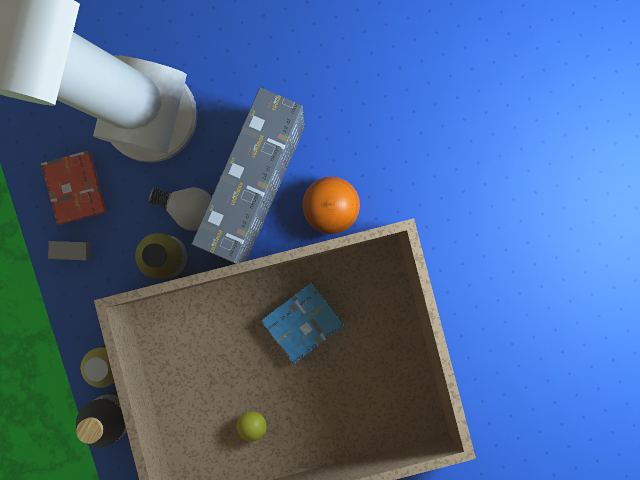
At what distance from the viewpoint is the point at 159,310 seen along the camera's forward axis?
214.0cm

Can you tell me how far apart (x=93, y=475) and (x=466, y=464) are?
112.4cm

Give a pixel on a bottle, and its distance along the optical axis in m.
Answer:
(161, 256), 1.975 m

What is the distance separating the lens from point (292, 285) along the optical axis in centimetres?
214.1

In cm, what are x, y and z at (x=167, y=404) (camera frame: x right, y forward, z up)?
(-20.5, 213.8, -22.1)

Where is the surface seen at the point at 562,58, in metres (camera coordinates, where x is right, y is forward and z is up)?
(0.328, 2.152, 0.246)

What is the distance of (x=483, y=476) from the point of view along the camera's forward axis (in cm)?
213.9

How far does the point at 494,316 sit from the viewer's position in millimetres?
2144

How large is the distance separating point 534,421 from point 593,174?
0.343 m

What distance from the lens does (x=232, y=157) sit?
1867 millimetres

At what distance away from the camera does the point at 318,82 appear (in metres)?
2.151

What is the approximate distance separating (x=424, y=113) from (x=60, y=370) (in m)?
1.191

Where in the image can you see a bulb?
(182, 205)

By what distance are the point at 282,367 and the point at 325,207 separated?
0.230 meters

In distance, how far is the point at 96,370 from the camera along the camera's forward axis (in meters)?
2.006

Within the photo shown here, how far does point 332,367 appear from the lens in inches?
84.21

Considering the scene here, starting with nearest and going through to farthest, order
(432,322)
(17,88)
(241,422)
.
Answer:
(17,88) → (432,322) → (241,422)

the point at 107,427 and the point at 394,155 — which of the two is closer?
the point at 107,427
